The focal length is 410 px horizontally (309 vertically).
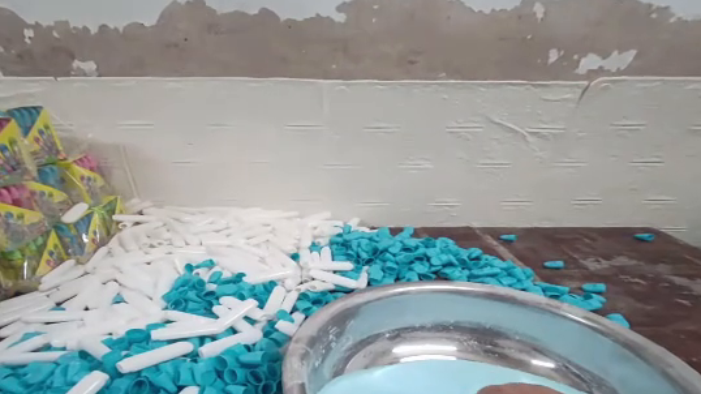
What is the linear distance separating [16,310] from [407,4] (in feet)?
2.920

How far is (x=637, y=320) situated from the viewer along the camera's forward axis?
0.644 m

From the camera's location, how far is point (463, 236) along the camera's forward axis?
0.962 meters

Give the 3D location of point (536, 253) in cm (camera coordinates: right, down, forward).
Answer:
(37.9, 16.2, 87.5)

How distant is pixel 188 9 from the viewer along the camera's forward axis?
2.450ft

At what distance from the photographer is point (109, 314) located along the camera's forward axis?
491 millimetres

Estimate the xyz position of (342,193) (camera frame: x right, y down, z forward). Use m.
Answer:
(-0.022, -0.004, 0.937)

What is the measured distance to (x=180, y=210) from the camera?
2.876 feet

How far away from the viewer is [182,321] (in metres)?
0.460

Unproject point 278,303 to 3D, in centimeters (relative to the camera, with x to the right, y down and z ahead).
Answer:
(-10.5, 20.5, 56.2)

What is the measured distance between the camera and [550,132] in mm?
939

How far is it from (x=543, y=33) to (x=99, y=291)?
0.934 meters

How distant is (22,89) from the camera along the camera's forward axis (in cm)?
76.5

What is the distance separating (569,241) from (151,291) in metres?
0.882

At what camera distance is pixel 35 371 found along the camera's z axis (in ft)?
1.195

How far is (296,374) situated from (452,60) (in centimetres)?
76.3

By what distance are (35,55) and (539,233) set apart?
1104 mm
